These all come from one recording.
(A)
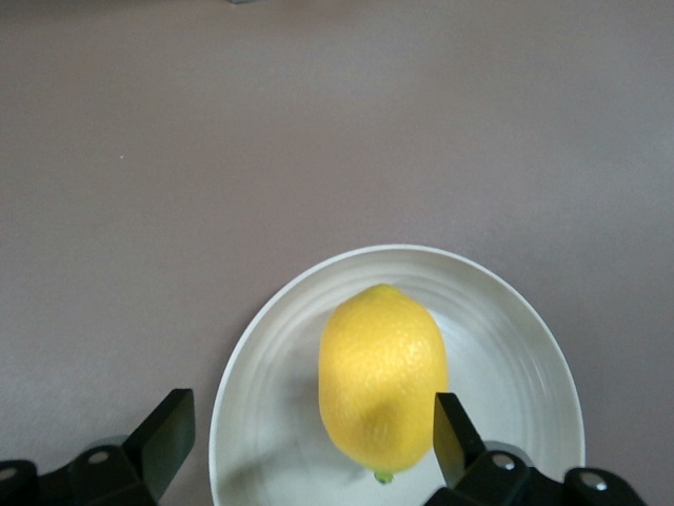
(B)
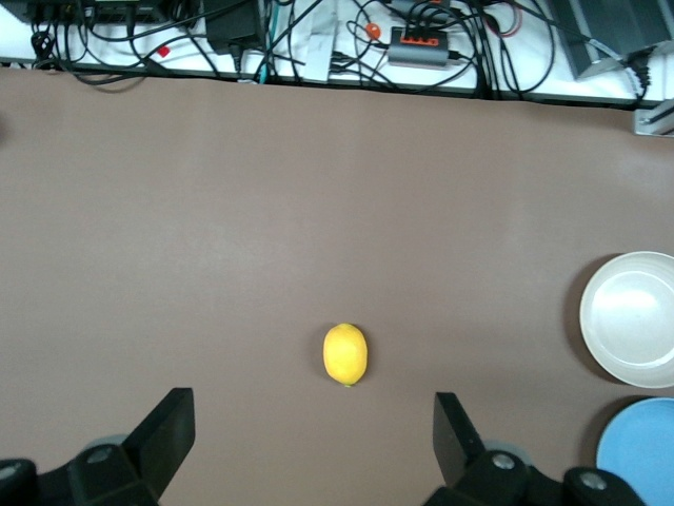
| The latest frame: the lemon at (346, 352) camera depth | 561 mm. |
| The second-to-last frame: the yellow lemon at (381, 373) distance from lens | 169 mm. |
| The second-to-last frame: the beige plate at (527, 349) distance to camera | 233 mm. |
